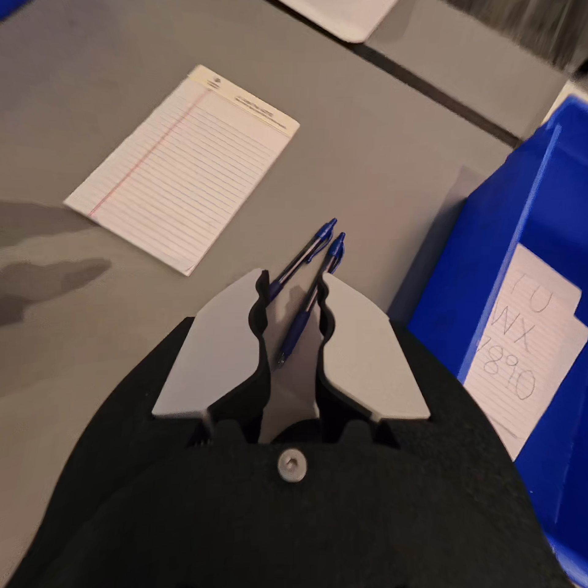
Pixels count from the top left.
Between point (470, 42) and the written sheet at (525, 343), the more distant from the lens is point (470, 42).
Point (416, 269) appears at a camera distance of 251 mm.
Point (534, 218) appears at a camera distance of 264 mm.
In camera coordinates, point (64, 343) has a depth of 195 mm.
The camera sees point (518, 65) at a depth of 342 mm.
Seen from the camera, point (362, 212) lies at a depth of 258 mm.
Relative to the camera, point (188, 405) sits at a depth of 63 mm.
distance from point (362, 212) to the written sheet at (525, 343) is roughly 208 mm
